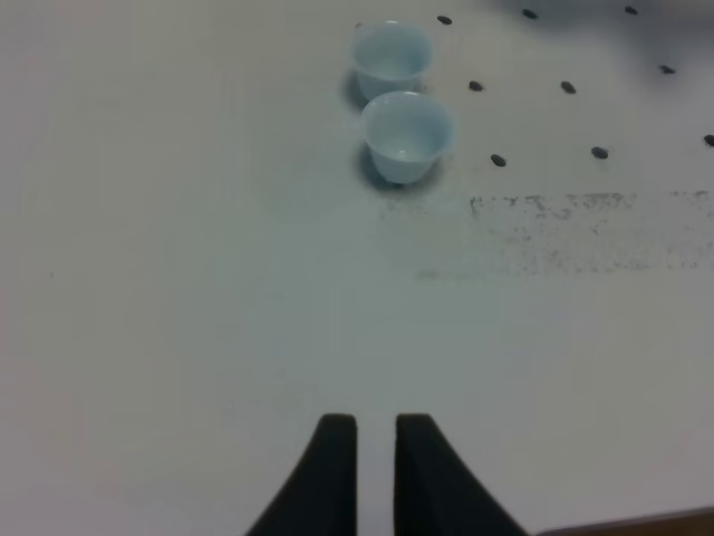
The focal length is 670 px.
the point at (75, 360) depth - 34.5 cm
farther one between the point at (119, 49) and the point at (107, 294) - the point at (119, 49)
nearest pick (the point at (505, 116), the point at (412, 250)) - the point at (412, 250)
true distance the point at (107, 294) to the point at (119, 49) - 19.7 cm
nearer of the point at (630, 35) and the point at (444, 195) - the point at (444, 195)
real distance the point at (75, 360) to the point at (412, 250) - 19.4 cm
